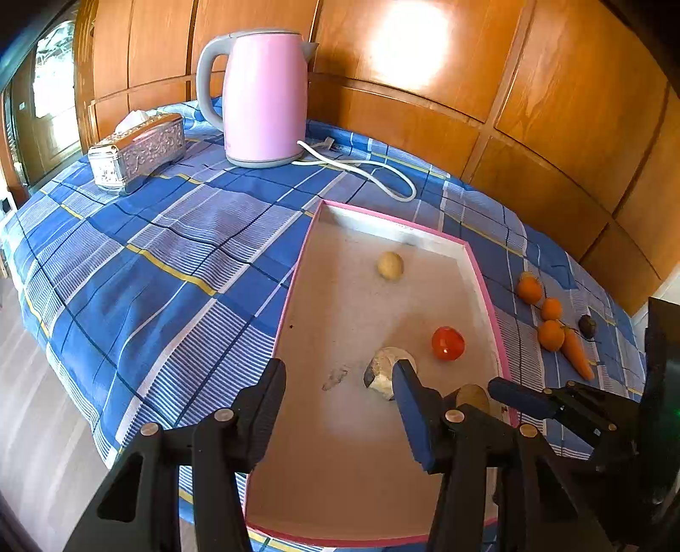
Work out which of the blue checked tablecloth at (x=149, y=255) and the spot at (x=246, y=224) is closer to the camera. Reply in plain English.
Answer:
the blue checked tablecloth at (x=149, y=255)
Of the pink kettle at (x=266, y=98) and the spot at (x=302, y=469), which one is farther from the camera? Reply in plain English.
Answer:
The pink kettle at (x=266, y=98) is the farther one.
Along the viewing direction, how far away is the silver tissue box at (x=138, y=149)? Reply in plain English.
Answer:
I'd say 11.0 inches.
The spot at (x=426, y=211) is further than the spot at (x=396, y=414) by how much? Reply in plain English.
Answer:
The gap is 7.8 inches.
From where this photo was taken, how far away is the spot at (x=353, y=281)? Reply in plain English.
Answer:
Estimated at 9.8 inches.
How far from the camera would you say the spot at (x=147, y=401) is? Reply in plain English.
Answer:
5.5 inches from the camera.
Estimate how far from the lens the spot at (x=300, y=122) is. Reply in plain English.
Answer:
It's roughly 14.3 inches from the lens.
